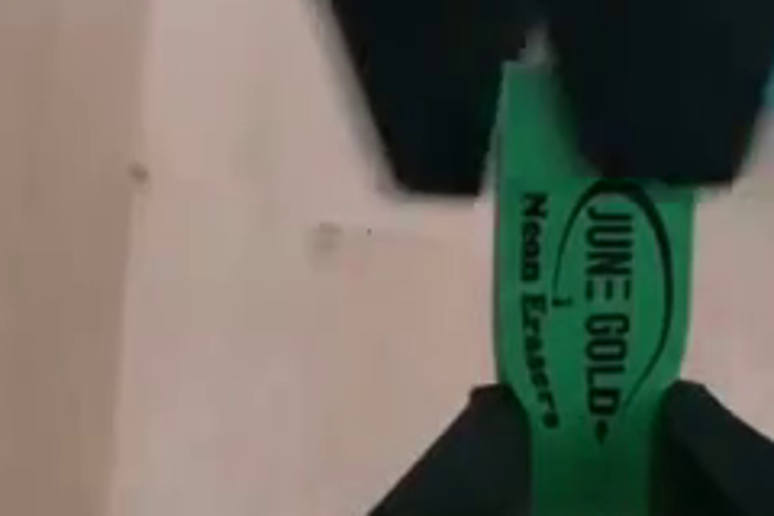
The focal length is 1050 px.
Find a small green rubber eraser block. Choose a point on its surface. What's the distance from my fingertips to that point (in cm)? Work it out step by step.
Where the fingertips would meet: at (584, 424), depth ≈ 10.9 cm
Small green rubber eraser block: at (595, 307), depth ≈ 9.9 cm
Ahead = object depth − fingertip depth = 9.9 − 10.9 = -1.0 cm
Right of the fingertips ≈ 0.0 cm
Down from the fingertips ≈ -1.3 cm
Straight-line distance = √(ahead² + right² + down²) = √((-1.0)² + 0.0² + (-1.3)²) = 1.6 cm
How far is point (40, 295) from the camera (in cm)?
25.0
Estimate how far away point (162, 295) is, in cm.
26.4
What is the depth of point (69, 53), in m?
0.273
